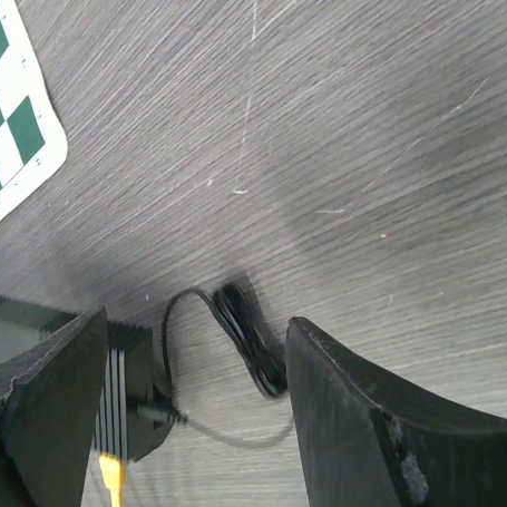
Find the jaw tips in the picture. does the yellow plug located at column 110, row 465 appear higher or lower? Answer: lower
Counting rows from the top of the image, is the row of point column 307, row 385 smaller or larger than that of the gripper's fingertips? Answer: larger
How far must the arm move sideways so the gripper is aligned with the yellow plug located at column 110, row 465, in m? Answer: 0.05m left
